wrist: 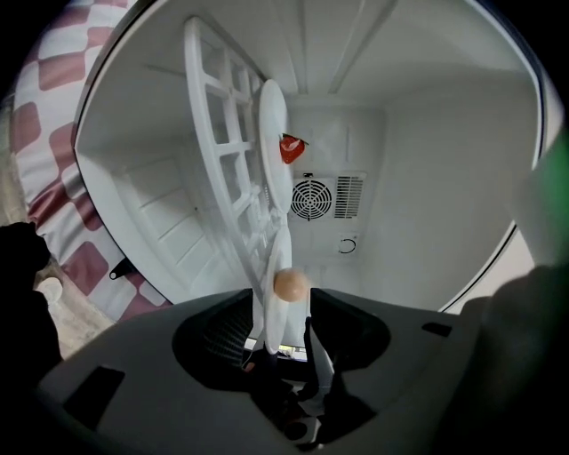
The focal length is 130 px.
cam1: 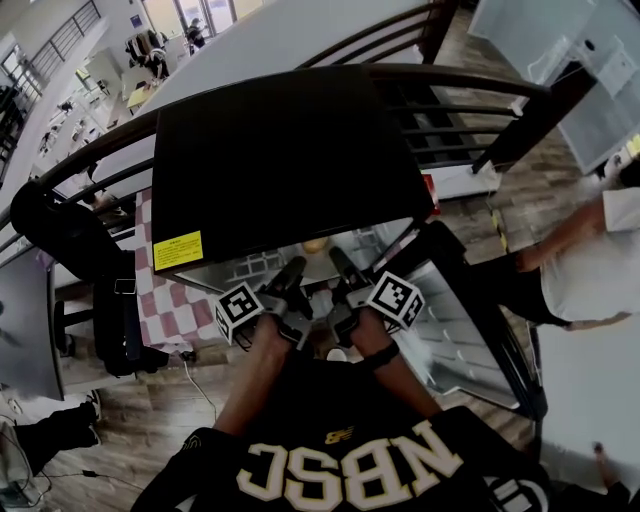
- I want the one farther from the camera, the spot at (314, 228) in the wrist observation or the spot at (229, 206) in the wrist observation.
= spot at (314, 228) in the wrist observation
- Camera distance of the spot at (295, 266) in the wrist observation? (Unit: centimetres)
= 33.4
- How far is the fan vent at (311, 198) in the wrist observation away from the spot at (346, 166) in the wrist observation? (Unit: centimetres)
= 8.3
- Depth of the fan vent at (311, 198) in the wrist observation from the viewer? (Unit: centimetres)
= 24.1
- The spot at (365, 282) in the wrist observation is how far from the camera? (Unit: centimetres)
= 25.8
